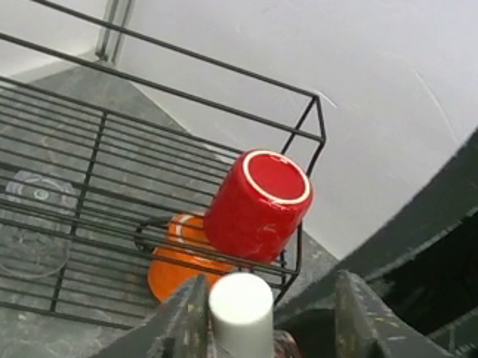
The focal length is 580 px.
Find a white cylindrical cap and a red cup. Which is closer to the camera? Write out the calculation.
White cylindrical cap: pixel (239, 299), depth ≈ 13.7 cm
Red cup: pixel (262, 200), depth ≈ 52.8 cm
Compare the depths: 13.7 < 52.8
Closer to the camera: white cylindrical cap
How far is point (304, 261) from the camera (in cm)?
83.0
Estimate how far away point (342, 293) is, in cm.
13.7
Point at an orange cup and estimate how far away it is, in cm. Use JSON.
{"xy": [173, 265], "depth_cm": 62.7}
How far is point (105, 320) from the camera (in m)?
0.631
